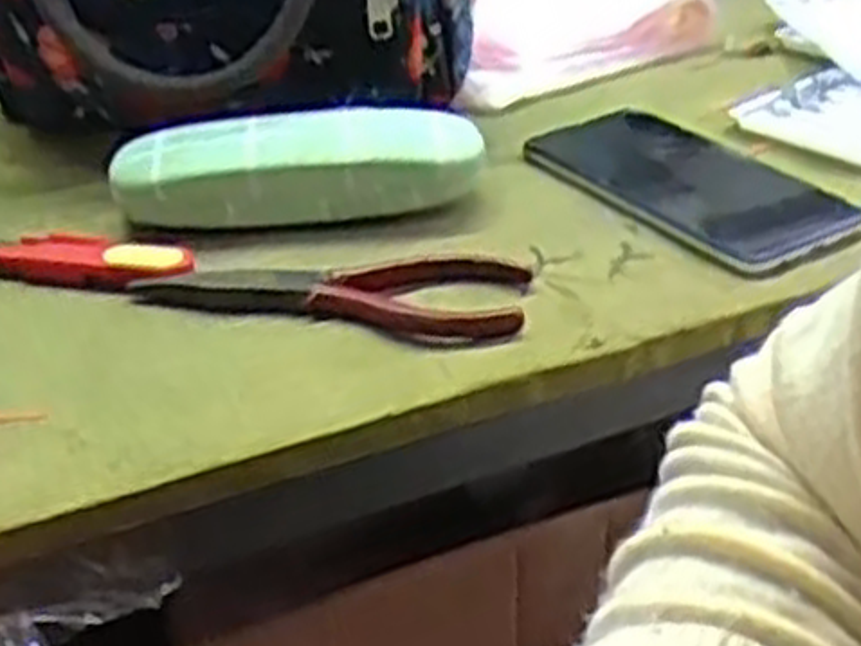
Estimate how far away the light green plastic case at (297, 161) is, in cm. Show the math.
Edge pixels: (108, 187), (485, 154)
Physical span: about 16.5 cm
Span in the image = sqrt((485 - 108)^2 + (187 - 154)^2) = 378 px
Focal length: about 1320 px
Distance = focal length * physical span / span in the image = 1320 * 16.5 / 378 = 57.6 cm
